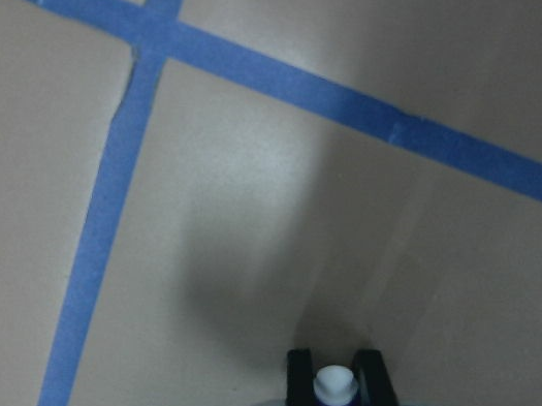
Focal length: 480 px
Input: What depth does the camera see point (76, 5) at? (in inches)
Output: 5.3 inches
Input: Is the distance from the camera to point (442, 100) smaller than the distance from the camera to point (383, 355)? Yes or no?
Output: Yes
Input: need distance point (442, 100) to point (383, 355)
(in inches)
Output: 3.2 inches
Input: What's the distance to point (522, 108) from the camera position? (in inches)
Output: 5.1 inches
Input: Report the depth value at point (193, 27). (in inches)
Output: 5.2 inches
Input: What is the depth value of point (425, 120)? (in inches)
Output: 5.2 inches
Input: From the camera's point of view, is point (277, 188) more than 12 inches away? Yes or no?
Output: No
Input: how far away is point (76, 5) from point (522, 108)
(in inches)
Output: 4.9 inches
